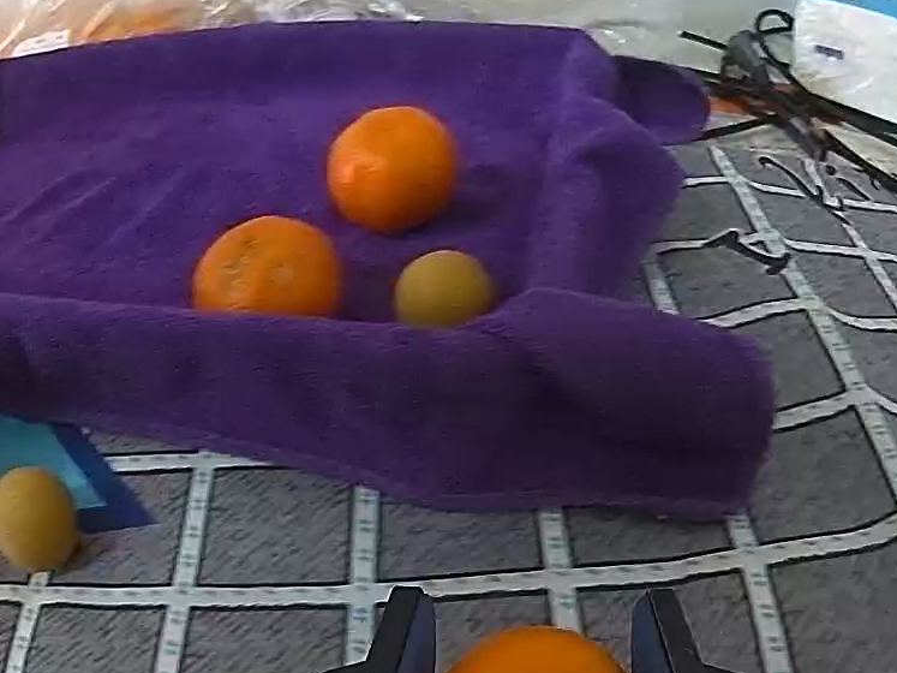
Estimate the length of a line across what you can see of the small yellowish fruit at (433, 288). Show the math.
Real size ≈ 2.6 cm
Endpoints: (394, 288), (492, 288)
Size in pixels = 492 - 394 = 98 px
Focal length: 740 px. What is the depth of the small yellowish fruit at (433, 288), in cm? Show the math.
Distance = focal length * real size / size in pixels = 740 * 2.6 / 98 = 19.6 cm
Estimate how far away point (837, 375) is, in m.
0.19
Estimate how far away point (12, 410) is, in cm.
17.8
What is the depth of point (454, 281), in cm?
18.6
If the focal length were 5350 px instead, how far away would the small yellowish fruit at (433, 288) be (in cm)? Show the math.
Distance = focal length * real size / size in pixels = 5350 * 2.6 / 98 = 141.9 cm
